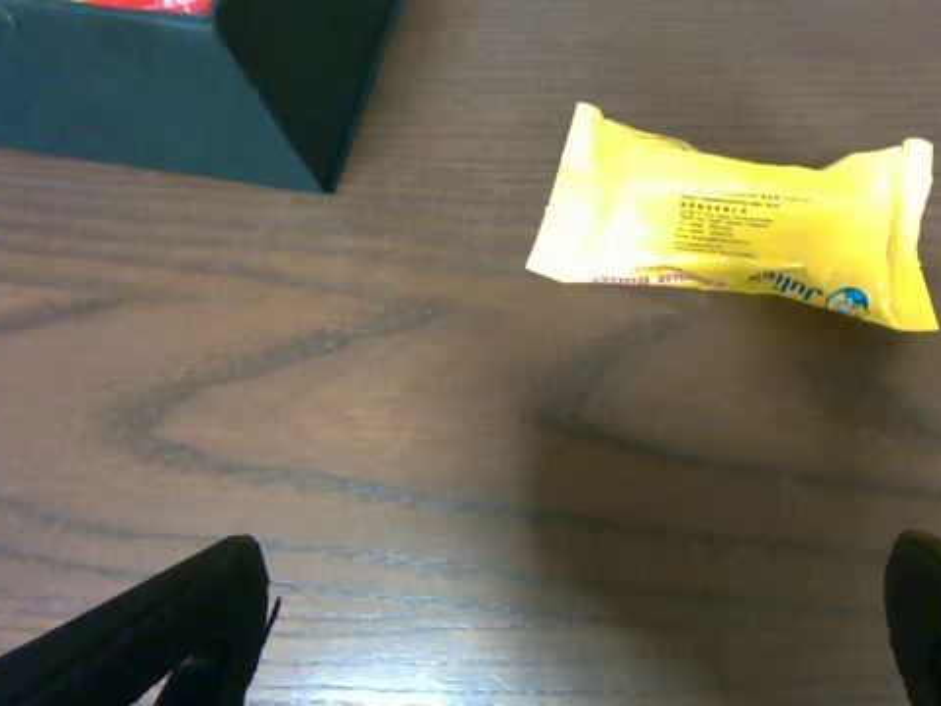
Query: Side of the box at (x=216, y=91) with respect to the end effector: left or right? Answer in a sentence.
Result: Aligning the TCP with the box at (x=216, y=91) requires a shift to the left.
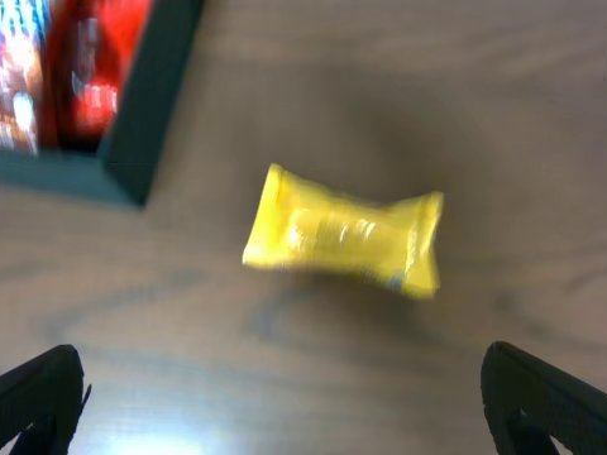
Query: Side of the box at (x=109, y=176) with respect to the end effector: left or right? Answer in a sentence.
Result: Aligning the TCP with the box at (x=109, y=176) requires a shift to the left.
